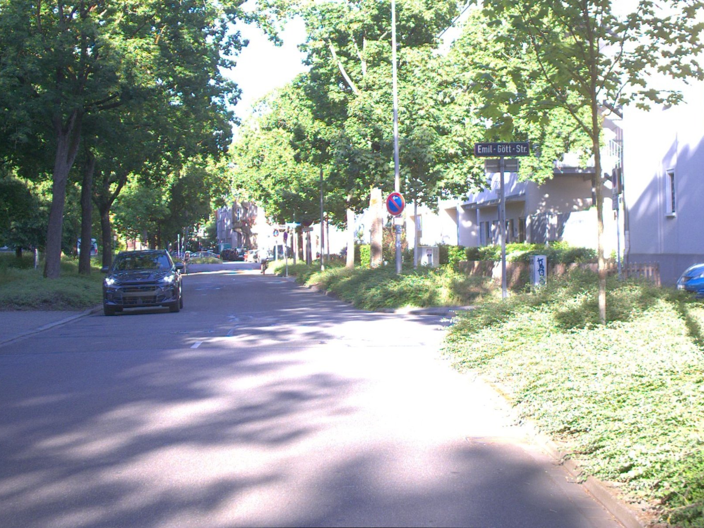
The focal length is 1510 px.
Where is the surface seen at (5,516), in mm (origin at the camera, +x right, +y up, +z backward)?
(-1982, -1437, -8637)

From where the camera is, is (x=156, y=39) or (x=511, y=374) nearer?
(x=511, y=374)

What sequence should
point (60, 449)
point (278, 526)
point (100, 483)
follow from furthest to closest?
1. point (60, 449)
2. point (100, 483)
3. point (278, 526)

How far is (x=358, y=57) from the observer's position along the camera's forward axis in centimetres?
5220

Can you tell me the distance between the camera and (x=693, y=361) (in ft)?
36.8

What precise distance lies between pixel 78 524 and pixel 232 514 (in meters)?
0.88

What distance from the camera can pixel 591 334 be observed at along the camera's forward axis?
14.1 meters

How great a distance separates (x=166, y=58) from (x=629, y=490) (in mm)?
32826

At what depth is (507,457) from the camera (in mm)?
10985

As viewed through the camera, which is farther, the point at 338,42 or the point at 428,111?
the point at 338,42

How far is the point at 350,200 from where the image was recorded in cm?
6709

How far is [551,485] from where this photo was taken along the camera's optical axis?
31.4 feet

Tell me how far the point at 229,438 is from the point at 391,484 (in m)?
2.62

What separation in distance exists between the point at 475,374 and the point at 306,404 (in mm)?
3981

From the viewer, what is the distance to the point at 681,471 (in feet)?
26.0

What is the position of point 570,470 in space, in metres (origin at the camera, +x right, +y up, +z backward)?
(1.48, -1.40, -10.28)

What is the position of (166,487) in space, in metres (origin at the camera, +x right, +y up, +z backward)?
(-1.17, -1.41, -9.55)

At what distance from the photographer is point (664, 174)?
43739 millimetres

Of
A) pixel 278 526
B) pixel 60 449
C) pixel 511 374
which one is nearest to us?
pixel 278 526

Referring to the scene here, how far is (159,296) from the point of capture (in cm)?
3687

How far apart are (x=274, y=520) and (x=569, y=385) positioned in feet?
14.2

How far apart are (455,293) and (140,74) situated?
10.4m

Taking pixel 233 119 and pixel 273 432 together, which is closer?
pixel 273 432
